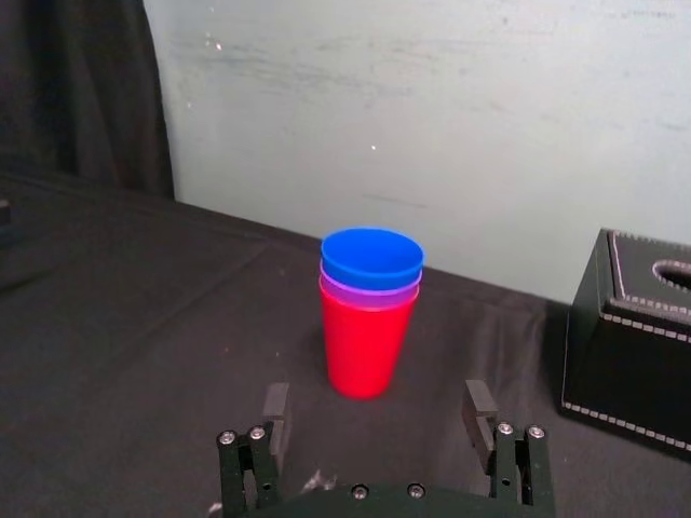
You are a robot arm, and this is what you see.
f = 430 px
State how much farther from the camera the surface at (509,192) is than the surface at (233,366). 36.5 centimeters
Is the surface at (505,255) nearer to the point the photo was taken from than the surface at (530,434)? no
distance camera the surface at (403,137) 70.9 centimeters
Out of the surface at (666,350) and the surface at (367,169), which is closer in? the surface at (666,350)
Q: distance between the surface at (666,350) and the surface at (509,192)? 47.4 centimeters
